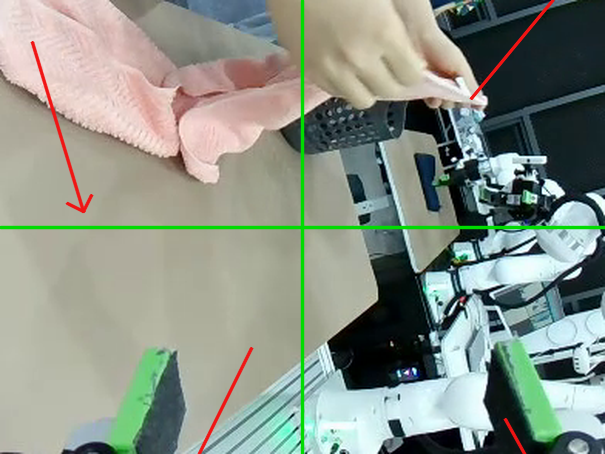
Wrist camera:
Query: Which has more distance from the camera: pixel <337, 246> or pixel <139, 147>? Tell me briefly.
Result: Pixel <337, 246>, I'd say.
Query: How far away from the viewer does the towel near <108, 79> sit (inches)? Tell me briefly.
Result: Roughly 24.6 inches.
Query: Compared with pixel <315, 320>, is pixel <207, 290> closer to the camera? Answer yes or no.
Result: yes
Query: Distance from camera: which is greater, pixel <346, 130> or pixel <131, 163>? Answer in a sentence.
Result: Pixel <346, 130> is further.
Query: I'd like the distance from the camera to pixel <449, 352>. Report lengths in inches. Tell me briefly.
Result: Maybe 85.9 inches.
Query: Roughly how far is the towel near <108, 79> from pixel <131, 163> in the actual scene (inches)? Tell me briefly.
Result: 4.1 inches or so.
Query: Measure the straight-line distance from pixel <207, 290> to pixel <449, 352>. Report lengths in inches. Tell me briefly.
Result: Approximately 66.4 inches.
